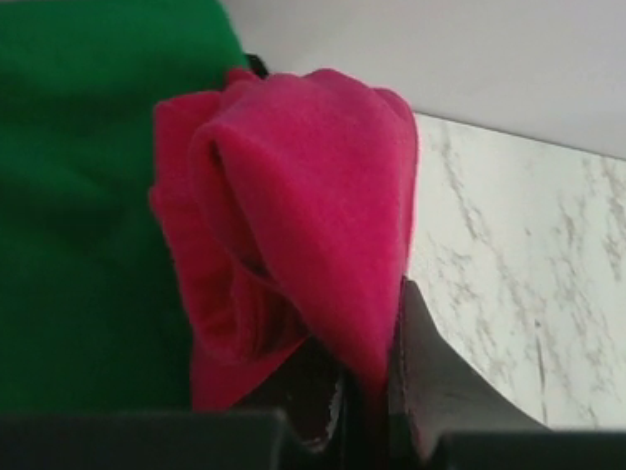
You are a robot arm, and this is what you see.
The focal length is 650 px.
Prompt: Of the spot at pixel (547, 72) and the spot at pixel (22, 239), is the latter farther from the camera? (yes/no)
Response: no

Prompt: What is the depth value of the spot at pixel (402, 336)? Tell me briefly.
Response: 0.102 m from the camera.

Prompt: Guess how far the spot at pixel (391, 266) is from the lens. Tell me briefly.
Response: Somewhere near 0.112 m.

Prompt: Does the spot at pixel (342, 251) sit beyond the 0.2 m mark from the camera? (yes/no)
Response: no

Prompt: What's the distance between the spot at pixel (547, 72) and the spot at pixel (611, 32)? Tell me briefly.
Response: roughly 0.072 m

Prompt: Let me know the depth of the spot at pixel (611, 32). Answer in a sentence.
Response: I'd estimate 0.361 m.

